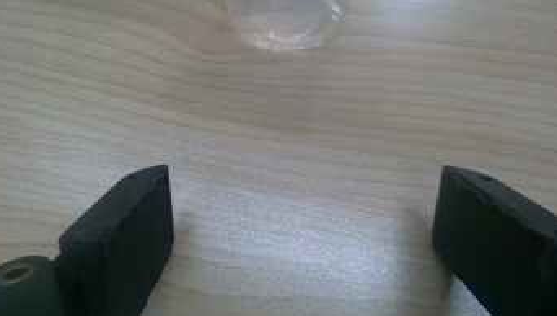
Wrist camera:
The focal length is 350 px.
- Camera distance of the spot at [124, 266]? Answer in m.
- 0.066 m, roughly.
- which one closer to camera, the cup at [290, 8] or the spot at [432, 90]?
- The spot at [432, 90] is closest.
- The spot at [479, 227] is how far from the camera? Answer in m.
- The depth is 0.075 m.
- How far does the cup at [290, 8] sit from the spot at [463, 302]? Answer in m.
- Somewhere around 0.128 m.
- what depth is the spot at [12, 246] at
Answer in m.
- Approximately 0.103 m.
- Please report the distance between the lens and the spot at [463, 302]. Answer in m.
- Around 0.097 m.
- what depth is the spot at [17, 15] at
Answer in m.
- Around 0.153 m.
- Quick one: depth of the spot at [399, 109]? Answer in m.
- Somewhere near 0.129 m.
